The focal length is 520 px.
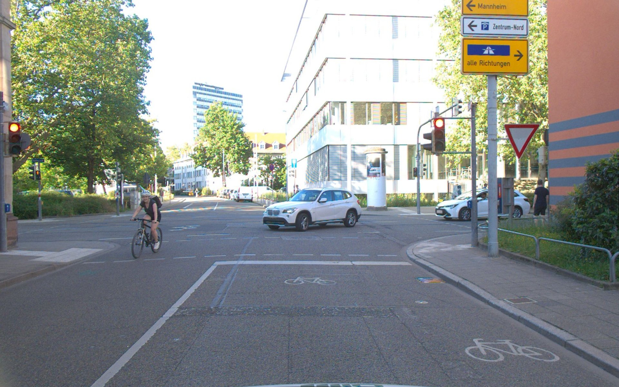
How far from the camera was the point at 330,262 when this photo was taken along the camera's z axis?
1138 centimetres

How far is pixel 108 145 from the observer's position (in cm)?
3733

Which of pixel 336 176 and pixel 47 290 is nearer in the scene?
pixel 47 290

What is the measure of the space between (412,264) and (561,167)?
27.3ft

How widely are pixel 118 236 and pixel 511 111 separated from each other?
3332 cm

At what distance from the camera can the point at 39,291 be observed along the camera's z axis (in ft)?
29.4

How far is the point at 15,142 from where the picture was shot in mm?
13593

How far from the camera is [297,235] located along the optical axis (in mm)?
17283

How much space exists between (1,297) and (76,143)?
41.2m

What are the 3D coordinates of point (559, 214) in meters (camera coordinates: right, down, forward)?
(5.46, 0.50, 11.58)

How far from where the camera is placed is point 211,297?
7.54 m

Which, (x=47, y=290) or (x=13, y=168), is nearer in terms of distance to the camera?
(x=47, y=290)

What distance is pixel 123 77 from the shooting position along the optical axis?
34.0 metres

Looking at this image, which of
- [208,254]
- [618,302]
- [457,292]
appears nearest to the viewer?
[618,302]

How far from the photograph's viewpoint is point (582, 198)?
377 inches

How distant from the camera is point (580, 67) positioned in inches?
619

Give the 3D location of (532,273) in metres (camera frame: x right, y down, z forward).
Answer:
(3.82, 1.39, 9.14)

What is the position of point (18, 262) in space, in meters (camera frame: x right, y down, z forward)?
(-6.70, 1.56, 11.78)

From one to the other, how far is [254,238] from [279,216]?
3120mm

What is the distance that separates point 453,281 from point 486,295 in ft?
4.95

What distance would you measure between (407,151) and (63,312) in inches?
2039

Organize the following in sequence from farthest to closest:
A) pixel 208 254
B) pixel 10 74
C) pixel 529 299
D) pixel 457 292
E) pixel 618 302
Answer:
pixel 10 74
pixel 208 254
pixel 457 292
pixel 529 299
pixel 618 302

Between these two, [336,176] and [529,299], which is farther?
[336,176]
